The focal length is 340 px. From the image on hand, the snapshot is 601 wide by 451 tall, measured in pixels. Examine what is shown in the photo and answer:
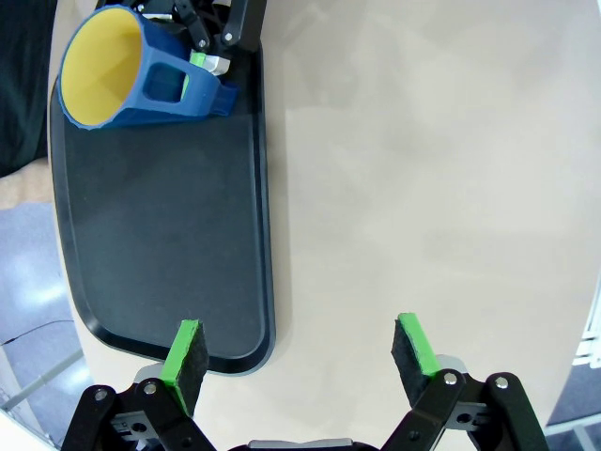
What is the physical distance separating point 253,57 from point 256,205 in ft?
0.402

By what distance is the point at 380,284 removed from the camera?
0.274m

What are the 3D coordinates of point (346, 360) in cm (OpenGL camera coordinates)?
(4.4, -11.8, -29.8)

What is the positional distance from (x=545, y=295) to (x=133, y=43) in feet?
1.262

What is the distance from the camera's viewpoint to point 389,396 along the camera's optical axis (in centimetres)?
29.7

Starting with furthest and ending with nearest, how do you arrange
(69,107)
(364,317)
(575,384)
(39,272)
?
1. (39,272)
2. (575,384)
3. (364,317)
4. (69,107)

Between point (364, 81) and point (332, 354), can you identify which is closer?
point (364, 81)

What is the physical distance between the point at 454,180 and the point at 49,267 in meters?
2.122

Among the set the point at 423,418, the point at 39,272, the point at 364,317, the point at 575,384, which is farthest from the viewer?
the point at 39,272

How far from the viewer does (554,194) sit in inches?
8.73

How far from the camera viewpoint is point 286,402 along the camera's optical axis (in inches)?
12.85

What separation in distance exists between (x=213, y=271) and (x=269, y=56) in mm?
194

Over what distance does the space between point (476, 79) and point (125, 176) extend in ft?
1.075

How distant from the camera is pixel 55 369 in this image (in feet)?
4.642

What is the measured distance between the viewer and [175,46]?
0.580 ft

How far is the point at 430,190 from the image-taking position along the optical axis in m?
0.247

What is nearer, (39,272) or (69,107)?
(69,107)

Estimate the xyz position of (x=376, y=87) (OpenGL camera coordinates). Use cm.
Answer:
(5.9, 11.0, -23.9)

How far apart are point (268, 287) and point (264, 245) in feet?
0.121

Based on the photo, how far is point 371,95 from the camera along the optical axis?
9.49 inches

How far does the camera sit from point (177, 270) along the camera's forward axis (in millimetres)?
315

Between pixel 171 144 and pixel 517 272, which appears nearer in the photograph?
pixel 517 272

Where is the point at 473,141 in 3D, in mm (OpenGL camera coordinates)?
(134, 70, -230)
